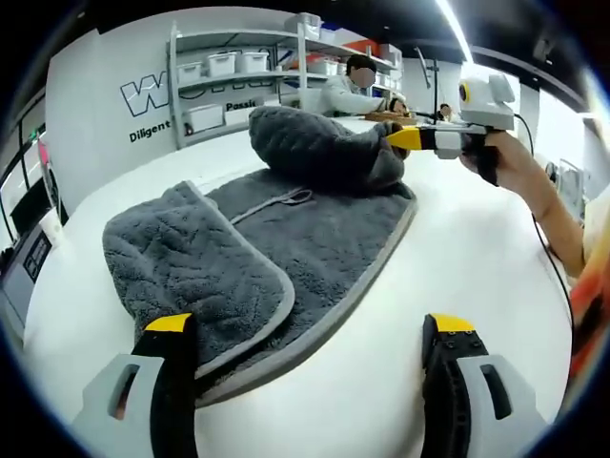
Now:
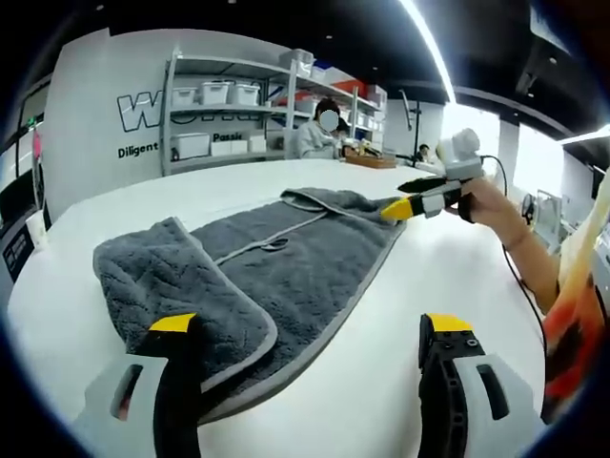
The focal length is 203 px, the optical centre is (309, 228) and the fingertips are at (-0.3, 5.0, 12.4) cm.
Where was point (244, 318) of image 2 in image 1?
[257, 283]
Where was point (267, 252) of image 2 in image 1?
[288, 206]
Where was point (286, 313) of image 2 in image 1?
[309, 270]
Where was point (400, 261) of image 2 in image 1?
[428, 223]
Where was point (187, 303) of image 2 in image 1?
[196, 272]
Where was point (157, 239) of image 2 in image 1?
[168, 204]
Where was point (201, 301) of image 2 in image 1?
[212, 266]
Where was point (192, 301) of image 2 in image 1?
[202, 267]
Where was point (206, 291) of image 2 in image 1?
[218, 254]
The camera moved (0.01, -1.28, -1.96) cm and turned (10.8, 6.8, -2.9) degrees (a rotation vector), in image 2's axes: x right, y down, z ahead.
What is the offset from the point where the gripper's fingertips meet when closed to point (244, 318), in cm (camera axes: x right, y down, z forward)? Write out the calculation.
In image 1: (257, 283)
Lens distortion: too large to triangulate
Depth ≈ 14.0 cm
Right of the camera ≈ -5.0 cm
Down from the camera ≈ 6.9 cm
From the fingertips = (right, down, depth) − fingertips = (-5.0, 6.9, 14.0) − (-0.3, 5.0, 12.4) = (-4.7, 1.9, 1.6) cm
Is that point where the fingertips would close? no
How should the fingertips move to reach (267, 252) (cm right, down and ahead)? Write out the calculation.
In image 1: (288, 206)
Lens distortion: small
With the camera's turn undone = (288, 206) rotated by (-10.8, -6.8, 2.9) degrees = (263, 243)
Shift in y = 243 − 252 = -9 px, too small to triangulate
Depth ≈ 24.2 cm
Right of the camera = (x − centre x) × depth ÷ focal length = (267 − 309) × 24.2 ÷ 203 = -5.0 cm
Down from the camera = (y − centre y) × depth ÷ focal length = (252 − 228) × 24.2 ÷ 203 = 2.9 cm
From the fingertips = (right, down, depth) − fingertips = (-5.0, 2.9, 24.2) − (-0.3, 5.0, 12.4) = (-4.7, -2.1, 11.8) cm
Is that point where the fingertips would close? no
